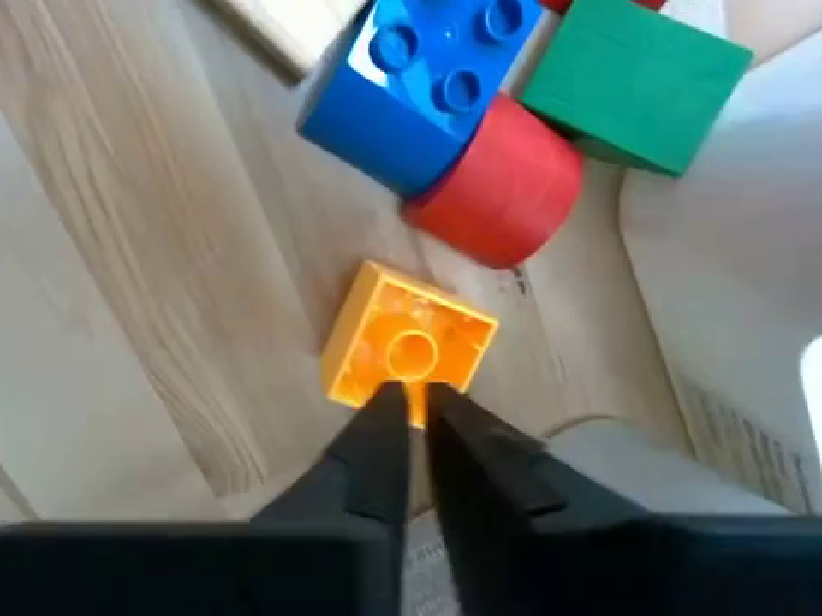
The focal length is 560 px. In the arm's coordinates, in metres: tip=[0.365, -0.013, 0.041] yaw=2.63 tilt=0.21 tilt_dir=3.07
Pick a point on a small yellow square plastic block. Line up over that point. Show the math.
Small yellow square plastic block: at (411, 336)
Spot straight below the gripper: (397, 370)
Offset right in the picture ~ 0.003 m
Offset up in the picture ~ 0.006 m
Picture right, in the arm's axes = (cos(yaw), sin(yaw)) = (cos(2.63), sin(2.63)) = (-0.872, 0.490)
Picture up, in the arm's axes = (-sin(yaw), cos(yaw)) = (-0.490, -0.872)
Move = offset right * picture right + offset up * picture up = 0.003 * (-0.872, 0.490) + 0.006 * (-0.490, -0.872) = (-0.006, -0.004) m
New position = tip + move = (0.365, -0.013) + (-0.006, -0.004) = (0.359, -0.017) m
Distance to move = sqrt((-0.006)**2 + (-0.004)**2) = 0.007 m
Already lined up (within 0.02 m)? 0.007 < 0.02, so yes
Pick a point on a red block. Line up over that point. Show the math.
Red block: at (494, 207)
Spot straight below the gripper: (397, 370)
Offset right in the picture ~ 0.024 m
Offset up in the picture ~ 0.035 m
Picture right, in the arm's axes = (cos(yaw), sin(yaw)) = (cos(2.63), sin(2.63)) = (-0.872, 0.490)
Picture up, in the arm's axes = (-sin(yaw), cos(yaw)) = (-0.490, -0.872)
Move = offset right * picture right + offset up * picture up = 0.024 * (-0.872, 0.490) + 0.035 * (-0.490, -0.872) = (-0.038, -0.019) m
New position = tip + move = (0.365, -0.013) + (-0.038, -0.019) = (0.327, -0.032) m
Distance to move = sqrt((-0.038)**2 + (-0.019)**2) = 0.042 m
Already lined up (within 0.02 m)? 0.042 >= 0.02, so no
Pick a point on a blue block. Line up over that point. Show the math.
Blue block: at (411, 84)
Spot straight below the gripper: (397, 370)
Offset right in the picture ~ 0.002 m
Offset up in the picture ~ 0.061 m
Picture right, in the arm's axes = (cos(yaw), sin(yaw)) = (cos(2.63), sin(2.63)) = (-0.872, 0.490)
Picture up, in the arm's axes = (-sin(yaw), cos(yaw)) = (-0.490, -0.872)
Move = offset right * picture right + offset up * picture up = 0.002 * (-0.872, 0.490) + 0.061 * (-0.490, -0.872) = (-0.032, -0.052) m
New position = tip + move = (0.365, -0.013) + (-0.032, -0.052) = (0.333, -0.065) m
Distance to move = sqrt((-0.032)**2 + (-0.052)**2) = 0.061 m
Already lined up (within 0.02 m)? 0.061 >= 0.02, so no
